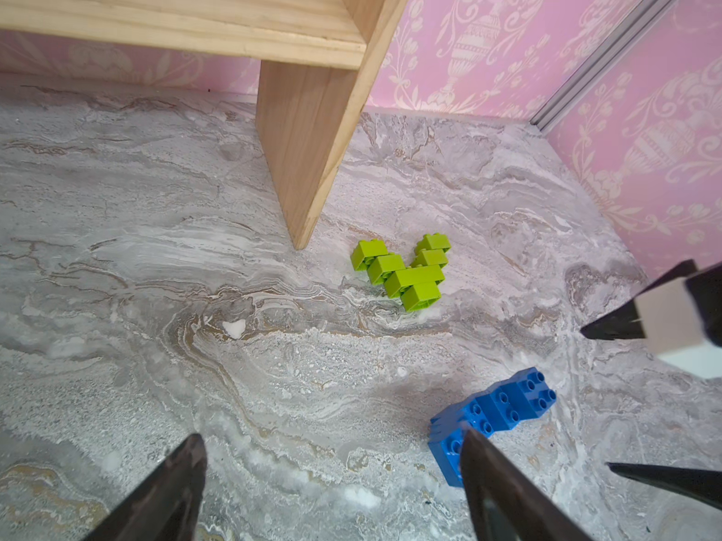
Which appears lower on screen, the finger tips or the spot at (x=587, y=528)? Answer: the spot at (x=587, y=528)
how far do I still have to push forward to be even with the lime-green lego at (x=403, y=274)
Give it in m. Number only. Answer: 0.250
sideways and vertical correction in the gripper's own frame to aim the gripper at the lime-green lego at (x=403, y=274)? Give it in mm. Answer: right by 78 / down by 75
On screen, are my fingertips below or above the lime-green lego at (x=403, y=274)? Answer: below
